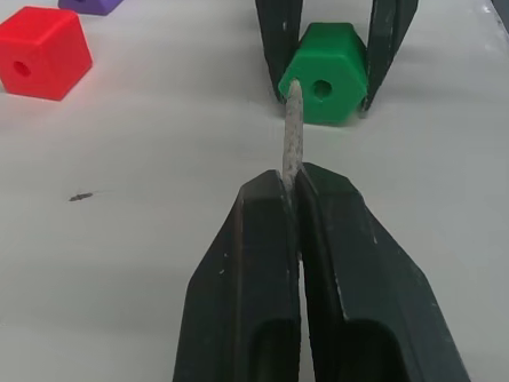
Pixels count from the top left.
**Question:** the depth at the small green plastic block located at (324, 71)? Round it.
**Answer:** Depth: 16 centimetres.

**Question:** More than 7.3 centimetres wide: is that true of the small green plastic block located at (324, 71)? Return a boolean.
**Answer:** false

